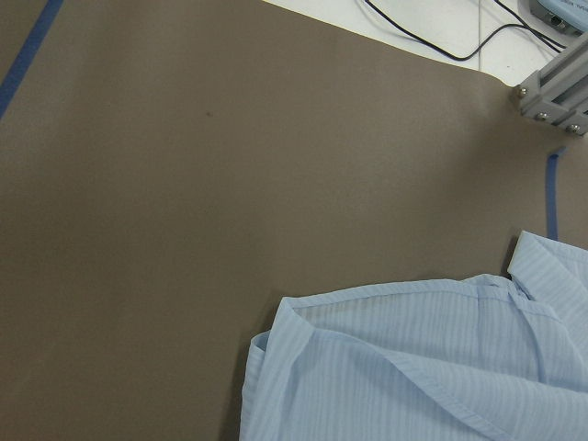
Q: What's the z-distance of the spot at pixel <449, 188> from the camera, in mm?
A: 323 mm
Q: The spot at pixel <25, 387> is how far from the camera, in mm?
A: 214 mm
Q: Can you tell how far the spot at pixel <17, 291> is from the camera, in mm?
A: 227 mm
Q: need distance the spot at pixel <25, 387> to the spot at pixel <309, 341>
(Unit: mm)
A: 151 mm
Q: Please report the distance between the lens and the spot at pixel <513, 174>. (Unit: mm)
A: 344 mm
